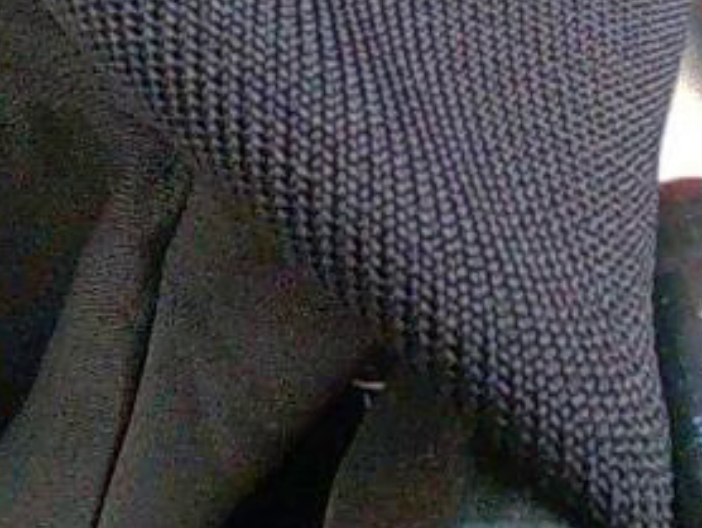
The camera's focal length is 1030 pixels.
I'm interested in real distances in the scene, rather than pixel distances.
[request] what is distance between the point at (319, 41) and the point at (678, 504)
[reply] Roughly 3.5 cm
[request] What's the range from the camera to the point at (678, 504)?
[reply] Roughly 6.0 cm
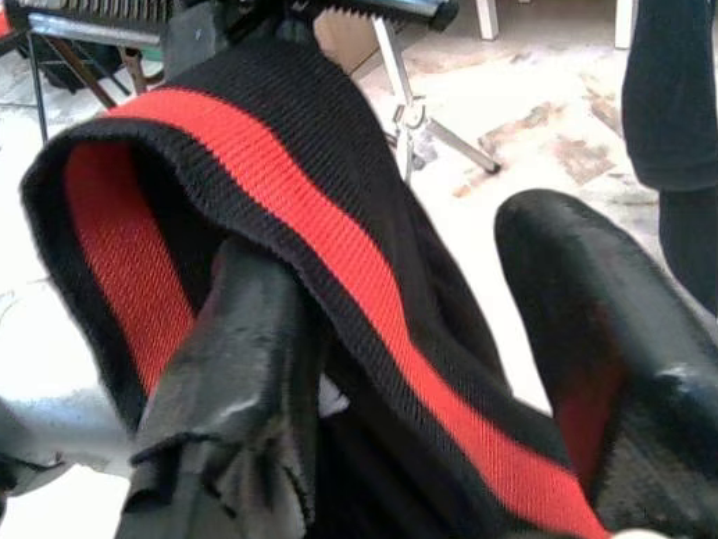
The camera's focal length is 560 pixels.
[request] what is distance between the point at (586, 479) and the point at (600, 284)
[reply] Roughly 2.7 cm
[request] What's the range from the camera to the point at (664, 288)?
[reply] Roughly 6.5 cm
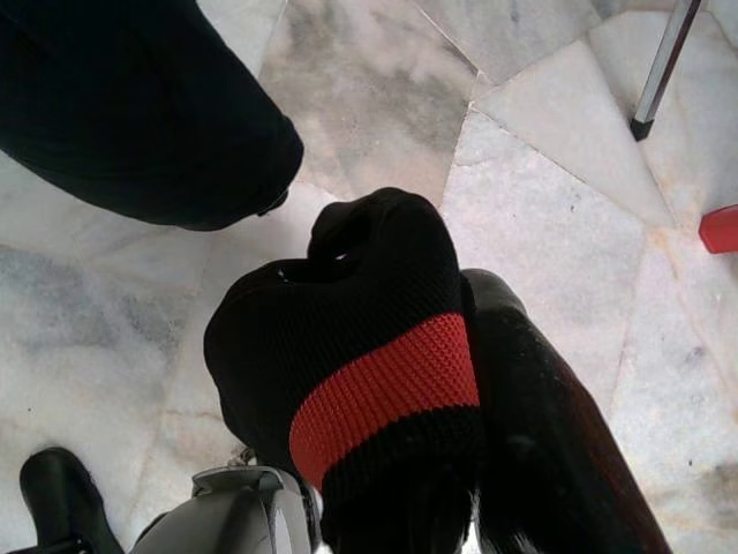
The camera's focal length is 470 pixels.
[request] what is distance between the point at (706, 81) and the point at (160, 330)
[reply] Roughly 89.3 cm
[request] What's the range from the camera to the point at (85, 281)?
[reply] Roughly 56.7 cm
